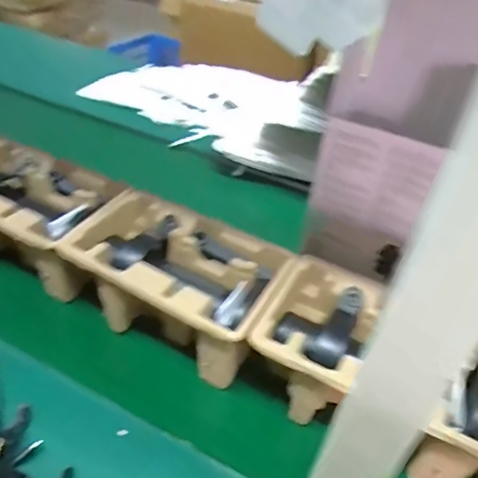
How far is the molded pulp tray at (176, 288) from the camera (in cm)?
54.2
